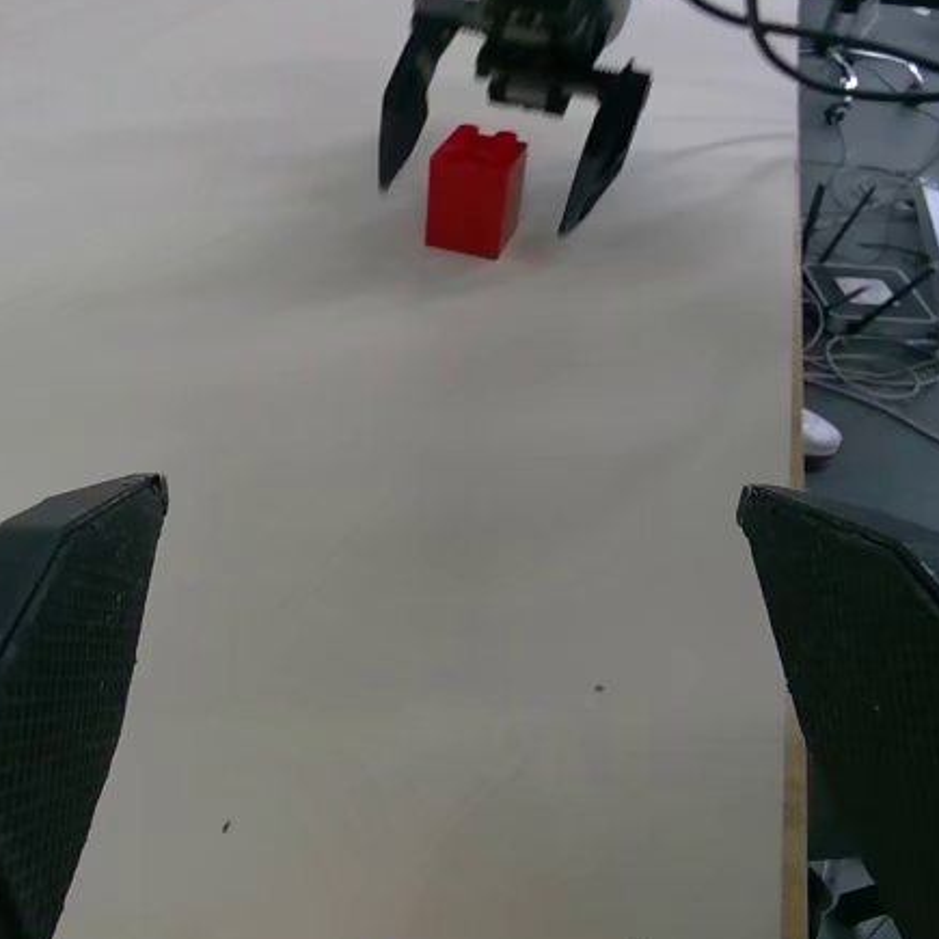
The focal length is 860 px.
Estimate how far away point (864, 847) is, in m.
0.075
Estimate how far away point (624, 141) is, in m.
0.337
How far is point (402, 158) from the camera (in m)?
0.368
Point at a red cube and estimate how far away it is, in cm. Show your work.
Location: (473, 171)
Edges: (468, 253), (480, 133)
Span in pixels = √((480 - 468)² + (253 - 133)²) = 121 px
Real span ≈ 4.8 cm
Depth = focal length · real span / span in pixels = 860 · 4.8 / 121 = 34.1 cm
